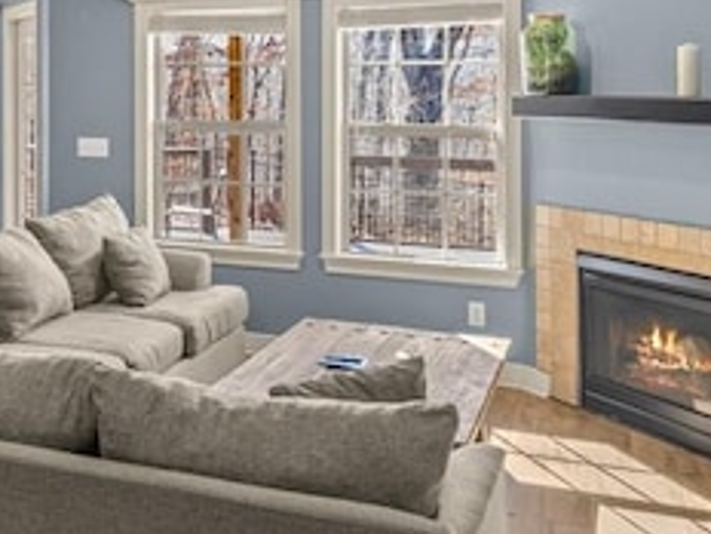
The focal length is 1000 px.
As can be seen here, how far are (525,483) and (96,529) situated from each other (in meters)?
2.46

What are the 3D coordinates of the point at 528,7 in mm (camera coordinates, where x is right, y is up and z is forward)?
(838, 1307, 5196)

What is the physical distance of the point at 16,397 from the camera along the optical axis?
7.15 feet

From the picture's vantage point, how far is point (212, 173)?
5.84m

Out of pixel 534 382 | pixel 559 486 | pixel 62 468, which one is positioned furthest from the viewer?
pixel 534 382

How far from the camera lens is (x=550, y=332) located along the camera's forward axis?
17.3ft

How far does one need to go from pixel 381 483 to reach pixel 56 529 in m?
0.68

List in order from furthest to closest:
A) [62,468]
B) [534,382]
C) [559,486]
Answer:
1. [534,382]
2. [559,486]
3. [62,468]

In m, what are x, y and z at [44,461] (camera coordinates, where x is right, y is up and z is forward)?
(-0.65, -0.41, 2.06)

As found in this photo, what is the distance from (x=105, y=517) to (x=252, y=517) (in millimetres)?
322

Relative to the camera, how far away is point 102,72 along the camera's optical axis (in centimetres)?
574

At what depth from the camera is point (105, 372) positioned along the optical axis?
2171 mm

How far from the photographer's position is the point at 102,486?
2.02m

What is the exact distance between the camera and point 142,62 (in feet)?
18.6

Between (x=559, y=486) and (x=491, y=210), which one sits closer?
(x=559, y=486)

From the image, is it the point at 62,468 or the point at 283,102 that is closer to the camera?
the point at 62,468

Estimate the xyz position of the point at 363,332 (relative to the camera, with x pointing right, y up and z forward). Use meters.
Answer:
(0.01, -0.27, 4.38)

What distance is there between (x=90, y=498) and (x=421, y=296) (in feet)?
11.9

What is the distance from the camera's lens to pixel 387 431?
1983 mm

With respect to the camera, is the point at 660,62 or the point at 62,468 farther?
the point at 660,62

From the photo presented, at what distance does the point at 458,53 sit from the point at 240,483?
150 inches

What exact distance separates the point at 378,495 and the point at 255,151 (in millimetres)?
4025

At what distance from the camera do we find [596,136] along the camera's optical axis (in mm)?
4952
